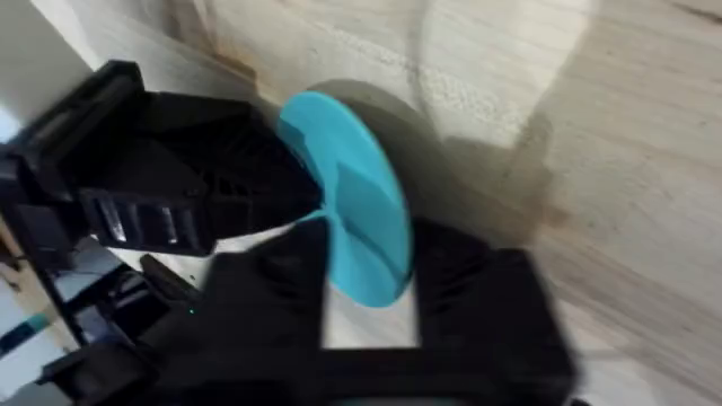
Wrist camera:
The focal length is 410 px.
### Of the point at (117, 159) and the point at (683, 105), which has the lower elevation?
The point at (683, 105).

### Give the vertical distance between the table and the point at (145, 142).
Approximately 6.4 cm.

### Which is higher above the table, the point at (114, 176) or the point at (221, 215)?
The point at (114, 176).

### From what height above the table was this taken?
Approximately 15.4 cm.

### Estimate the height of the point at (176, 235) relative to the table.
Approximately 8.3 cm.

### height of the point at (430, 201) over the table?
Approximately 0.0 cm.

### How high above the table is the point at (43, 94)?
Approximately 8.5 cm.

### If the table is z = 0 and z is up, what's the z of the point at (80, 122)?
Approximately 8.3 cm.

